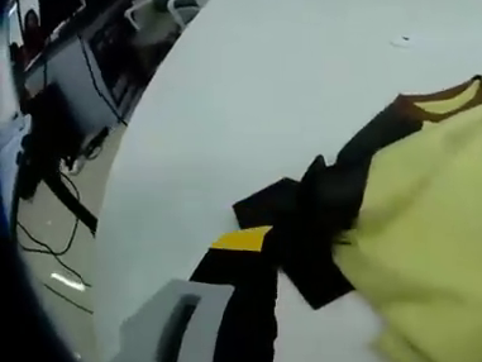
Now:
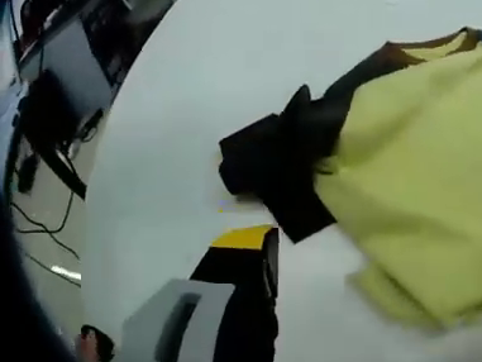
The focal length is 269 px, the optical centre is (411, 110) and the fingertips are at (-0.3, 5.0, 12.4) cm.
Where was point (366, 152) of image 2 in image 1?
[383, 221]
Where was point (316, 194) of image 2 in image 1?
[336, 264]
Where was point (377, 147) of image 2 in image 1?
[394, 215]
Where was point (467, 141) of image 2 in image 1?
out of view
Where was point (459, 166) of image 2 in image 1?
[475, 230]
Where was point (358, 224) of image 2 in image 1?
[377, 293]
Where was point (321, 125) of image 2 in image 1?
[340, 199]
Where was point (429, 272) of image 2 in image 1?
[445, 336]
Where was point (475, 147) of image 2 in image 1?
out of view
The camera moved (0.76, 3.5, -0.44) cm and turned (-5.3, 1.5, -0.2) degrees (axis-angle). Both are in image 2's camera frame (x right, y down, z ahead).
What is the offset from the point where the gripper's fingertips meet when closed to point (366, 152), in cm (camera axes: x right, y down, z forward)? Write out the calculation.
Same point in image 1: (383, 221)
Lens distortion: too large to triangulate
Depth by eye: about 20.2 cm
Right of the camera = (x - centre x) * depth / focal length = (366 - 411) * 20.2 / 269 = -3.4 cm
Down from the camera = (y - centre y) * depth / focal length = (152 - 110) * 20.2 / 269 = 3.2 cm
From the fingertips = (right, down, depth) - fingertips = (-3.4, 3.2, 20.2) - (-0.3, 5.0, 12.4) = (-3.1, -1.8, 7.8) cm
Between the fingers? no
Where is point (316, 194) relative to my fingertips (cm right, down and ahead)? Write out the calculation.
Same point in image 1: (336, 264)
Lens distortion: too large to triangulate
Depth by eye: about 18.0 cm
Right of the camera: about -6.8 cm
Down from the camera: about 6.0 cm
From the fingertips = (right, down, depth) - fingertips = (-6.8, 6.0, 18.0) - (-0.3, 5.0, 12.4) = (-6.5, 1.0, 5.6) cm
Between the fingers? no
